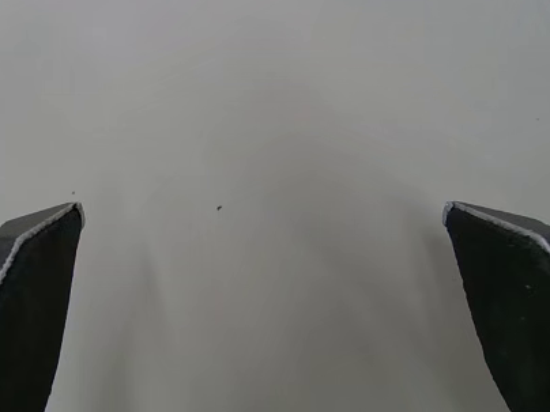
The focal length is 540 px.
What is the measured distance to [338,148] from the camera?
14.1 centimetres

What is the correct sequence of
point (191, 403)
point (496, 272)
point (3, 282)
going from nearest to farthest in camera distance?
point (3, 282) → point (496, 272) → point (191, 403)

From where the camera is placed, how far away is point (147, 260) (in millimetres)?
138

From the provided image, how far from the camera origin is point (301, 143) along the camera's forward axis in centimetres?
14.5

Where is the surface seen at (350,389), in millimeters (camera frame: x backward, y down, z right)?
(-111, 37, 15)

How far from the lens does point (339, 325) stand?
0.118 meters

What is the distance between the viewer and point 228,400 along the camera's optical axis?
0.379 feet

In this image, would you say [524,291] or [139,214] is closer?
[524,291]

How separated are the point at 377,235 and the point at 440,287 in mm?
18

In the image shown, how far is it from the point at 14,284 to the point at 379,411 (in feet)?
0.241

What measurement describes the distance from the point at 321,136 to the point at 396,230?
34 millimetres

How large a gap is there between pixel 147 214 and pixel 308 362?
0.198 ft

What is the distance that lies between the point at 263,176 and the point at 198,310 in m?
0.039

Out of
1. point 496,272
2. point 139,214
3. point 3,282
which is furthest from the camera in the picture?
point 139,214

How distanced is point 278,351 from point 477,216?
0.051 m

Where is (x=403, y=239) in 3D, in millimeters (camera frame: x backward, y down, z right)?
(-124, 8, 28)

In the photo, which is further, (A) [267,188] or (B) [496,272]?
(A) [267,188]

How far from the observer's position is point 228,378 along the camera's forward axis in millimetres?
118

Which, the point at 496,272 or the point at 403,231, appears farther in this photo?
the point at 403,231

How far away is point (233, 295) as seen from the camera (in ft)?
0.418

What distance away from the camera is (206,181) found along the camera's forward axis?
147 mm

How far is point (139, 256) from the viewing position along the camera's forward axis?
13.9cm

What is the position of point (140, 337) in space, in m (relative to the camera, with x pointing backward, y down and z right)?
(-0.127, 0.031, -0.032)
